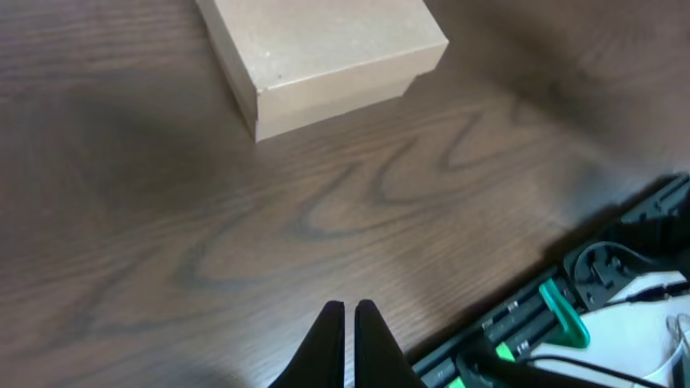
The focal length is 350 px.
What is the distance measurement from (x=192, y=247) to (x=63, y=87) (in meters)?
0.200

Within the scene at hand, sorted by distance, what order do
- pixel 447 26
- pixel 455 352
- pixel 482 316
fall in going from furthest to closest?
1. pixel 447 26
2. pixel 482 316
3. pixel 455 352

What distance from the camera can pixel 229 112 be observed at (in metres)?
0.371

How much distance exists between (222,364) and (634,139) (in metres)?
0.634

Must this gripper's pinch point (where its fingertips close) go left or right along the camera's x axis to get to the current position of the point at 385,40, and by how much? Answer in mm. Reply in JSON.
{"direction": "right", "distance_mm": 35}

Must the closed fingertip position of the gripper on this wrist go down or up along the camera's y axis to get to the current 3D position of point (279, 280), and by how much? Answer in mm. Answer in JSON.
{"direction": "down", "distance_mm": 50}

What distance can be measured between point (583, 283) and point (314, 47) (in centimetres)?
38.8

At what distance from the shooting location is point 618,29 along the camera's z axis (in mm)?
590

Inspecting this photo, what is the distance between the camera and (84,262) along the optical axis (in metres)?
0.301

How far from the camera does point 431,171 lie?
1.370 feet

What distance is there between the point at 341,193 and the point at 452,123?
0.178m

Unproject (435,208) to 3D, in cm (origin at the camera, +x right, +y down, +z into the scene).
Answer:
(10.1, 1.6, 40.5)

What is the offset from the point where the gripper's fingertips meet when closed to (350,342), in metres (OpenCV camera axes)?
(0.004, 0.110, 0.243)

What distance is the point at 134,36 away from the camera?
14.45 inches

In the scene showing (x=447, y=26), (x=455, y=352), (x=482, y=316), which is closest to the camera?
(x=455, y=352)

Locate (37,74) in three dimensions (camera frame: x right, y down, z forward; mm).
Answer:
(-297, -114, 332)

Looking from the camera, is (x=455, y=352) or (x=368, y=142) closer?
(x=455, y=352)

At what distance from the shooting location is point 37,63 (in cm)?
33.4

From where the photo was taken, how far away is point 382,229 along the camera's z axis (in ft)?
1.251

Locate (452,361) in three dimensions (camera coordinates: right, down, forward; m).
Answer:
(0.103, 0.165, 0.343)

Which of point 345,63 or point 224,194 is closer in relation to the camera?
point 345,63

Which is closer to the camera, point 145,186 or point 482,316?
point 145,186

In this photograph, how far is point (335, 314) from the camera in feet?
0.271

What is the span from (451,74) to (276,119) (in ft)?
0.853

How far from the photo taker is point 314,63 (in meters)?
0.291

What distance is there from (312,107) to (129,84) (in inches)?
7.41

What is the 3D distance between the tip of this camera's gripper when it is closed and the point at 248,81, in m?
0.235
